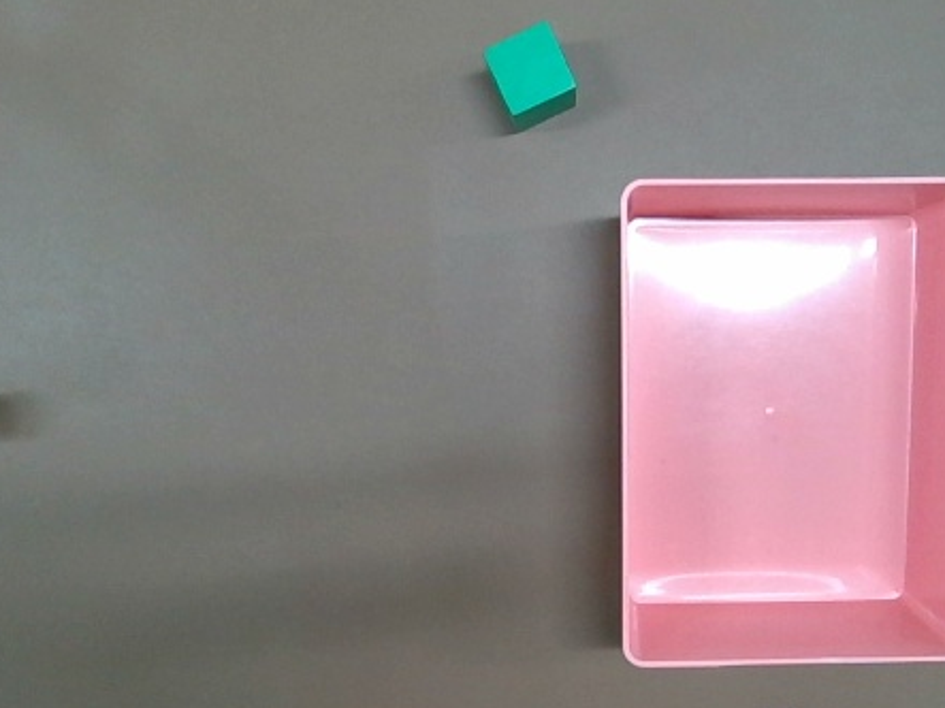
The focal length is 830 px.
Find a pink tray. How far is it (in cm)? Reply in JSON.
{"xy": [809, 316], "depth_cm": 62.9}
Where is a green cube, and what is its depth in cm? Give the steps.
Location: (530, 69)
Edge pixels: (515, 35), (550, 115)
Span in pixels = √((550 - 515)² + (115 - 35)²) = 87 px
Physical span ≈ 5.7 cm
Depth = focal length · physical span / span in pixels = 830 · 5.7 / 87 = 54.4 cm
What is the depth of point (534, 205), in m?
0.62
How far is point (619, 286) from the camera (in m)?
0.63
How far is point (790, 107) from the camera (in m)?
0.61
